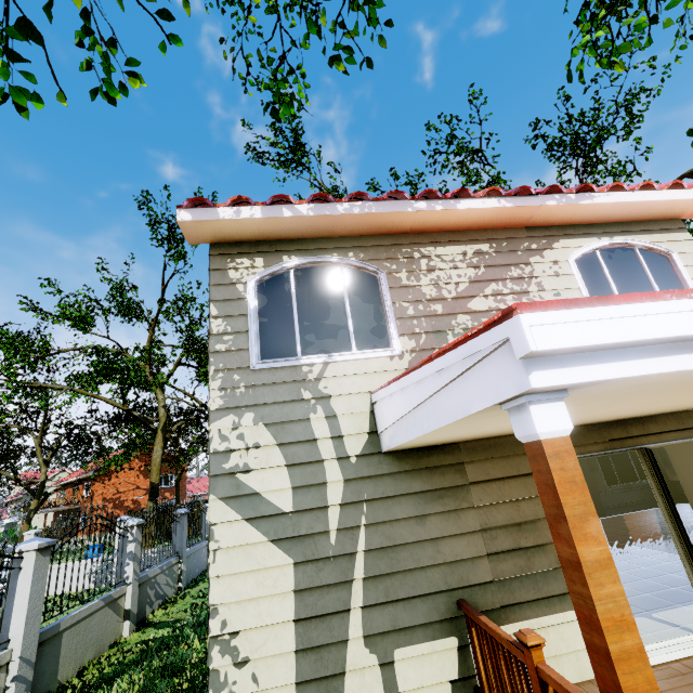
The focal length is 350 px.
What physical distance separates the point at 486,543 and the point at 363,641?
1.67m

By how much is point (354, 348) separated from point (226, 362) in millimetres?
1671

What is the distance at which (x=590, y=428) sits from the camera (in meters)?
4.56

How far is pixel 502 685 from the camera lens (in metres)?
2.98

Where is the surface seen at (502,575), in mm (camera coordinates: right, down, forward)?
(1732, 2535, 3836)

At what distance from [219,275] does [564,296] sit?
16.9 ft

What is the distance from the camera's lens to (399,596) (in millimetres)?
3676

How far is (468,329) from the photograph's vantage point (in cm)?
493

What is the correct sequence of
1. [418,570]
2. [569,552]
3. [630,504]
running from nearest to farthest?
[569,552], [418,570], [630,504]

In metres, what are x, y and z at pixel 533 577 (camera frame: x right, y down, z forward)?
(2.08, 2.58, 3.87)

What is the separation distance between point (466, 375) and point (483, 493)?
2955 millimetres

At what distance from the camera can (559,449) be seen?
1.41m

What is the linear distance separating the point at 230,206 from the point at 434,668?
6.07 metres

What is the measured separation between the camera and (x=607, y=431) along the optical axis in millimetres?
4562

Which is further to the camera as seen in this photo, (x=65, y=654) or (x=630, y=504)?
(x=630, y=504)

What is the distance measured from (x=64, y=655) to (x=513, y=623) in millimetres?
7367

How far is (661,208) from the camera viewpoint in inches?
227

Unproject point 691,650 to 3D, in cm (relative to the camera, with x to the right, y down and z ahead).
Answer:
(370, 326, 372)

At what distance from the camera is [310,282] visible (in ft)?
16.5

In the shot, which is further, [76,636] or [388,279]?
[76,636]

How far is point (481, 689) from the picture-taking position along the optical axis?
11.1 ft

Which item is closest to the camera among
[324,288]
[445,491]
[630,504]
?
[445,491]

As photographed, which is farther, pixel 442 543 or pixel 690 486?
pixel 690 486
